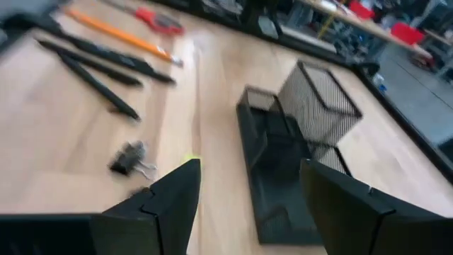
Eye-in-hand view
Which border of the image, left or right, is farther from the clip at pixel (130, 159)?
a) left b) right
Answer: b) right
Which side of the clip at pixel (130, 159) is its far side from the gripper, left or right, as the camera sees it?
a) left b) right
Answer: a) left
